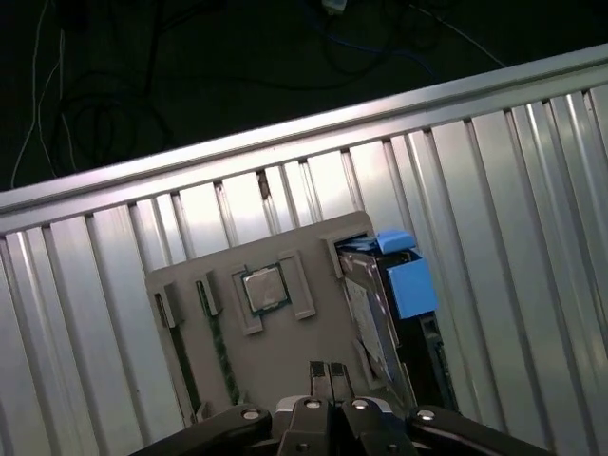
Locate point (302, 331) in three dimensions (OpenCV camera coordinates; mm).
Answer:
(-1, 87, 334)

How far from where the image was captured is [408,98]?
1.145 feet

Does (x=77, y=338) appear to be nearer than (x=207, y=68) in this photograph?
Yes

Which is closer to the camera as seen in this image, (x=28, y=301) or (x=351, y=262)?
(x=351, y=262)

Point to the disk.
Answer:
(370, 323)

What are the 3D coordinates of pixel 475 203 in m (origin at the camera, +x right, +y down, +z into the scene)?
(0.161, -0.027, 0.352)

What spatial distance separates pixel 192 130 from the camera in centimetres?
117.8

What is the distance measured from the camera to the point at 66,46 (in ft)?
3.853

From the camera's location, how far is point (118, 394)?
336mm

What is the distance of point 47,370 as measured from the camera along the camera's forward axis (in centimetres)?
33.3

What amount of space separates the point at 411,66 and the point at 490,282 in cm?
105.2

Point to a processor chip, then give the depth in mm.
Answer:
(265, 289), 325 mm

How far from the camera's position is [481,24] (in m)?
1.214

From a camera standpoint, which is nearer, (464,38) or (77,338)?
(77,338)

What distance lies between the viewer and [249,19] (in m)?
1.185

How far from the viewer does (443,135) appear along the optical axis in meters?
0.352

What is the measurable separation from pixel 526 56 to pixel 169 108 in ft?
3.843

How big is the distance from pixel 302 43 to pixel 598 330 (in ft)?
3.700

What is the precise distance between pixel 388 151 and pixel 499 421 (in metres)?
0.274
